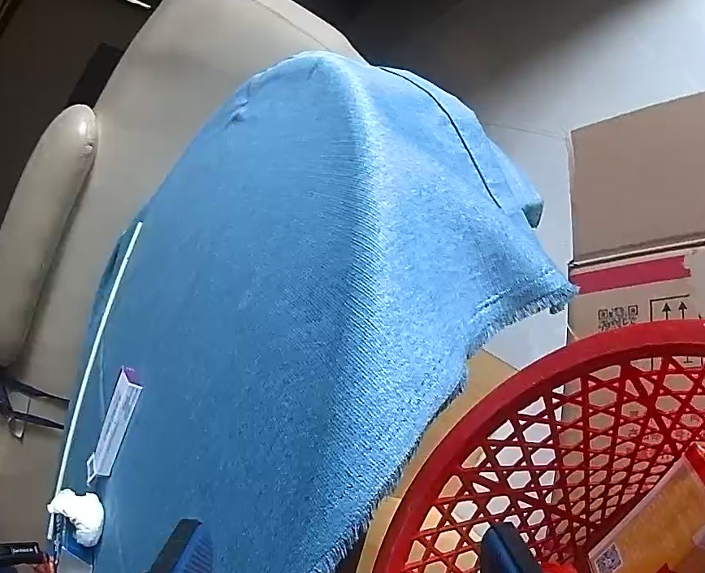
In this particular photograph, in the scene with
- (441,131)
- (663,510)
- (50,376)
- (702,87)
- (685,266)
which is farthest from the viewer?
(50,376)

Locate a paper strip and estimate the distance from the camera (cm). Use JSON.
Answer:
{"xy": [117, 423], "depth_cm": 41.8}

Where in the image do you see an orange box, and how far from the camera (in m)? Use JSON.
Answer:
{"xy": [658, 537], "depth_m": 0.167}

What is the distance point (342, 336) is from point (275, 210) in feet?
0.457

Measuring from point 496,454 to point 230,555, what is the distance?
133 millimetres

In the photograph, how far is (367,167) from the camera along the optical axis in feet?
0.810

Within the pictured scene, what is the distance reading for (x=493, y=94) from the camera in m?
1.244

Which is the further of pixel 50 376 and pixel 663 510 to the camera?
pixel 50 376

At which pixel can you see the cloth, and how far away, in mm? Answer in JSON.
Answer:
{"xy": [317, 308], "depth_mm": 226}

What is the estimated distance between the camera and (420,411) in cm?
18.9

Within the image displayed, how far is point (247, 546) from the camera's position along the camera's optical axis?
196mm

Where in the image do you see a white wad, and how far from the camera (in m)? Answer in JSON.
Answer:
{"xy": [77, 515], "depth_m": 0.375}

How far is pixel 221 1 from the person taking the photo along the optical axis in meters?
0.748

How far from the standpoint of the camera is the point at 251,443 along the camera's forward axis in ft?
0.739

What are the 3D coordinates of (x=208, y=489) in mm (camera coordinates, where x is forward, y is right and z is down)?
(243, -78, 107)

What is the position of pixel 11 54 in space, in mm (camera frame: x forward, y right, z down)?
(3387, -2965, -2308)

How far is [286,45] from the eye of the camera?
819 millimetres

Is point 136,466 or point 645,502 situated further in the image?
point 136,466

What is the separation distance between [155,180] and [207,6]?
1.070 ft

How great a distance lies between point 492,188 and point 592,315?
11.0 centimetres

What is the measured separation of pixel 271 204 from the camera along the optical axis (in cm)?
32.4
